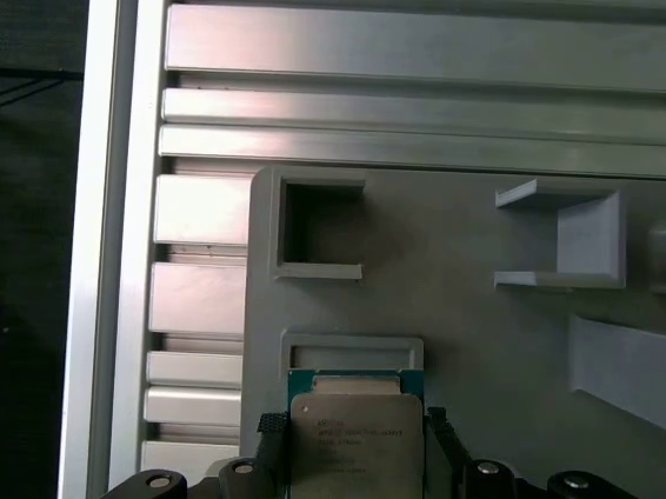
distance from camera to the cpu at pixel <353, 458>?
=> 0.148 m
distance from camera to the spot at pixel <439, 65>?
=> 0.214 m
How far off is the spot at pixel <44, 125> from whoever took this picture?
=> 1.081 m
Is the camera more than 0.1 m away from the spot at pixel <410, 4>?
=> Yes
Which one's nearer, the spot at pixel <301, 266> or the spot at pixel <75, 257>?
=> The spot at pixel <301, 266>
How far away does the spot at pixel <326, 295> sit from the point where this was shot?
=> 0.202 m
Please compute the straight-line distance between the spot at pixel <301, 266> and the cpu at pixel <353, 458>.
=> 0.065 m
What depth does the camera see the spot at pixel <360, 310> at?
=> 0.202 m
